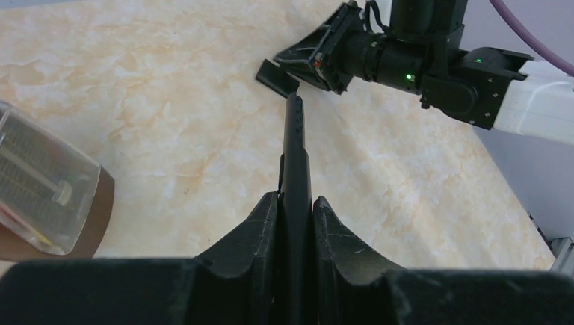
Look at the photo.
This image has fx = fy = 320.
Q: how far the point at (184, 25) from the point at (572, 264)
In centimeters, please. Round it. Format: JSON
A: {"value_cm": 84}
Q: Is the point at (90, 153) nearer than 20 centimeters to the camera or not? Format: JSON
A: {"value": false}
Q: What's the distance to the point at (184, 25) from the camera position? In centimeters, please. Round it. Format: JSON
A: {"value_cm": 44}
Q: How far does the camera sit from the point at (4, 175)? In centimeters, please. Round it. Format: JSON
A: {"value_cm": 16}
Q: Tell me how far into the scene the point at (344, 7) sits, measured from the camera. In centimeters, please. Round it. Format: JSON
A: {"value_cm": 41}
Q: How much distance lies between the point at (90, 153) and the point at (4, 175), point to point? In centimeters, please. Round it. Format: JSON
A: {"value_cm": 19}
